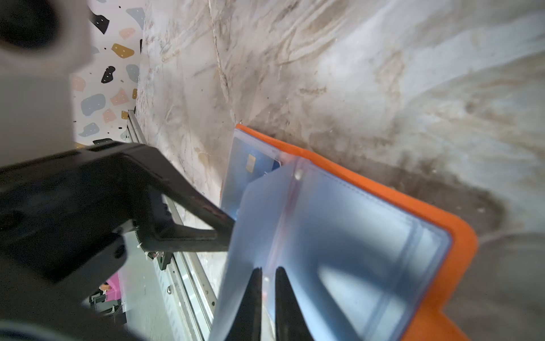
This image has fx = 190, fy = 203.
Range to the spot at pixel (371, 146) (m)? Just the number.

0.089

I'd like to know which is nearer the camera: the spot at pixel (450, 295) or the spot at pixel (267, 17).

spot at pixel (450, 295)

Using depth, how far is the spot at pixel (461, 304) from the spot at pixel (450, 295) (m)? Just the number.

0.005

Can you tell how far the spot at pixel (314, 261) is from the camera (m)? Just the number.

0.102

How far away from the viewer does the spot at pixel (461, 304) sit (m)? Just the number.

0.069

